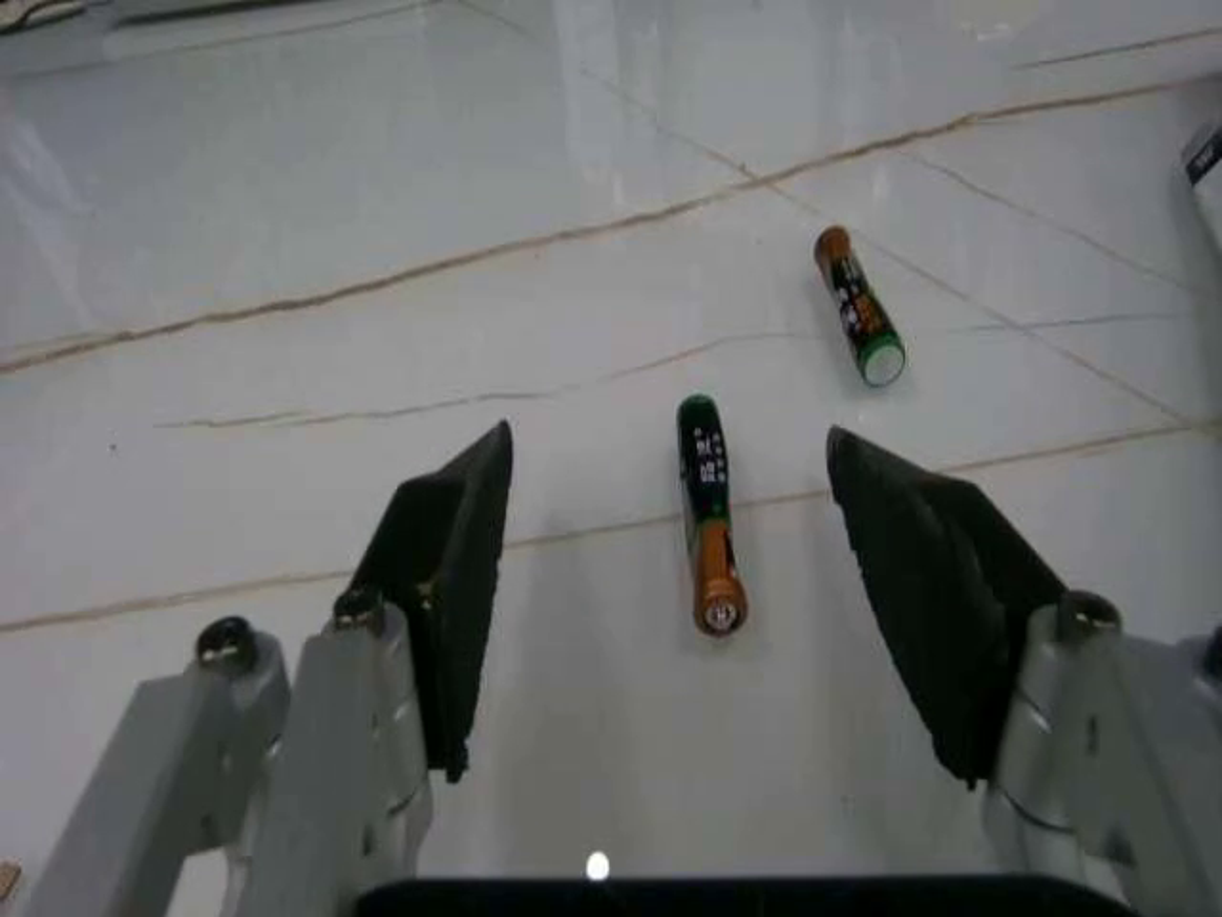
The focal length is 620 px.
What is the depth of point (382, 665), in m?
0.07
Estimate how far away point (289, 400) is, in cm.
17.6
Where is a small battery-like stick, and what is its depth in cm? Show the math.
Position in the image: (867, 325)
Opposite edges: (828, 228), (889, 380)
Apparent size = √((889 - 828)² + (380 - 228)²) = 164 px
True size ≈ 4.0 cm
Distance from the camera = focal length · true size / apparent size = 620 · 4.0 / 164 = 15.1 cm
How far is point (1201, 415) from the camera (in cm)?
12.7
